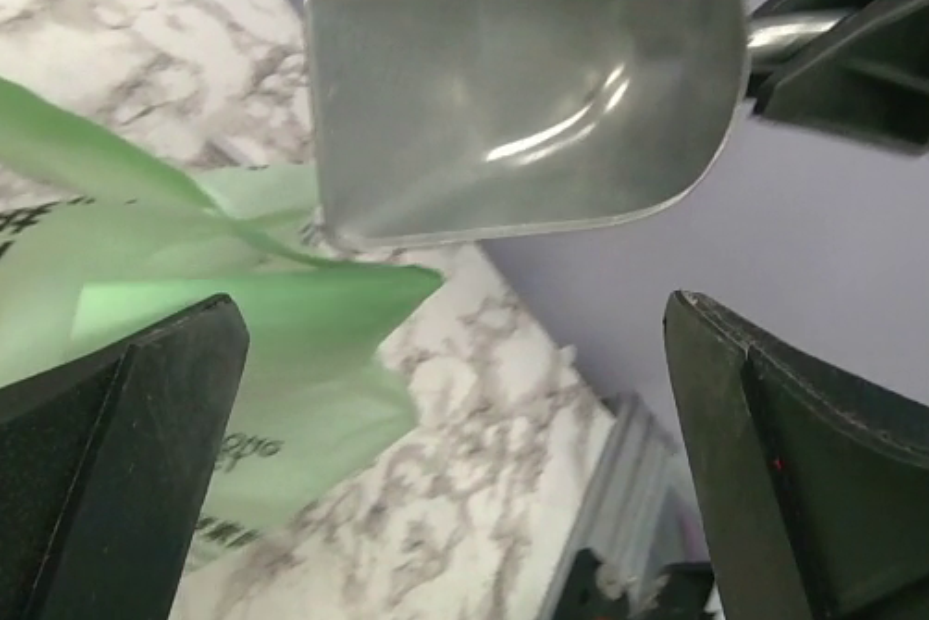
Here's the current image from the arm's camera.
Operator: Which side of the photo is the mint-green bag at (6,293) not on, left or right?
Robot: right
Operator: Using clock directions with 12 straight ahead, is the mint-green bag at (6,293) nearer 9 o'clock or 3 o'clock for someone behind the camera facing the same way?
Robot: 9 o'clock
